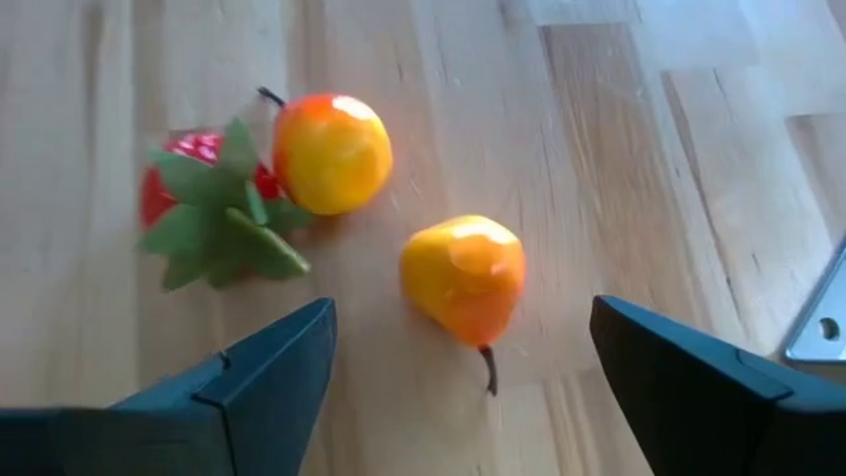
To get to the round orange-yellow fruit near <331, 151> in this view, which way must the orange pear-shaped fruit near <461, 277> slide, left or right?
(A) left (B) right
A
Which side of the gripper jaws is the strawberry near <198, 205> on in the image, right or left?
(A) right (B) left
B
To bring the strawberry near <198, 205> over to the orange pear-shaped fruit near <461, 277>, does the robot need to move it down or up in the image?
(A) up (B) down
B
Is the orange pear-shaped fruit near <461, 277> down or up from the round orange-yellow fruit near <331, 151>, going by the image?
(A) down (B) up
A
